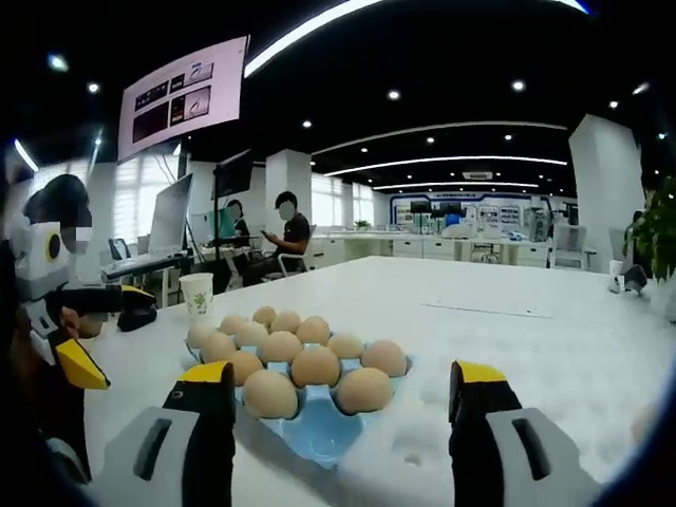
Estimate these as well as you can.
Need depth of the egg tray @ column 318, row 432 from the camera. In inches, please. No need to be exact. About 5in
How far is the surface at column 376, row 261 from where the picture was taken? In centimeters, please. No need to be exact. About 100cm
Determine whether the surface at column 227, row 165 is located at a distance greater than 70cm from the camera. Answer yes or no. Yes
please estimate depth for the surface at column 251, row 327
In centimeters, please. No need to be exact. About 22cm
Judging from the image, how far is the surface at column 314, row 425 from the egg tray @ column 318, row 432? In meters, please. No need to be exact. About 0.01m
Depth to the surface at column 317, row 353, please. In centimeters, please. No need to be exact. About 17cm
